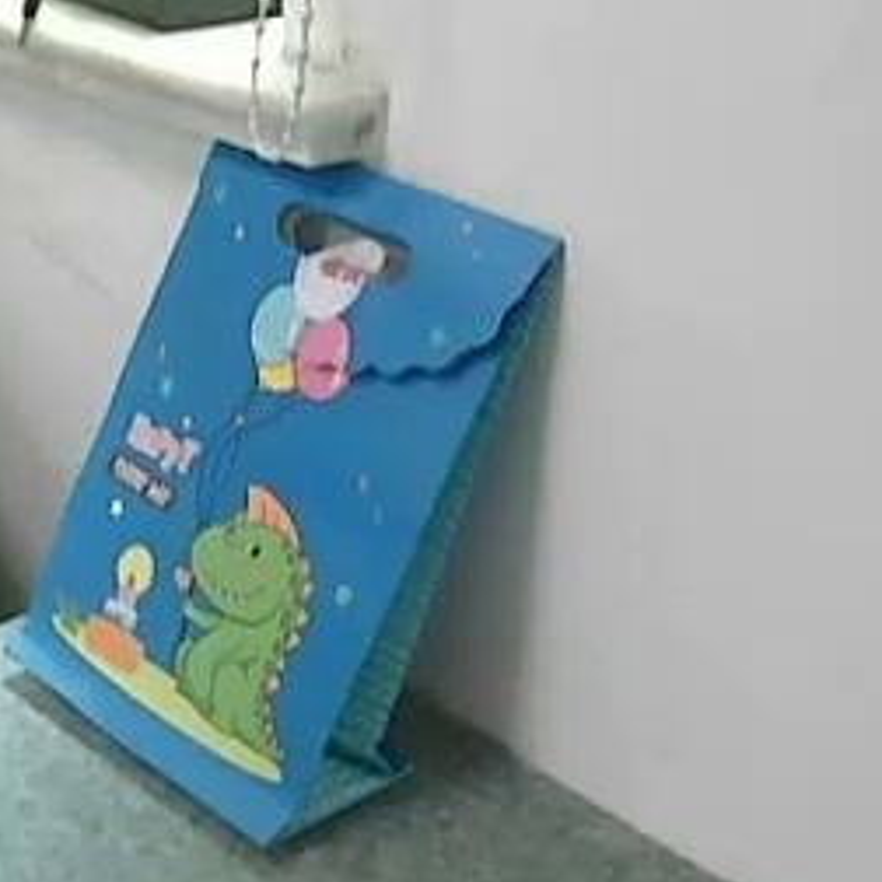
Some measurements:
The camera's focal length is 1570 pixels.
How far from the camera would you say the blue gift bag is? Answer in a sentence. The depth of the blue gift bag is 65.9 cm.
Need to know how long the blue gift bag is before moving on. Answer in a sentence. The length of the blue gift bag is about 26.5 cm.
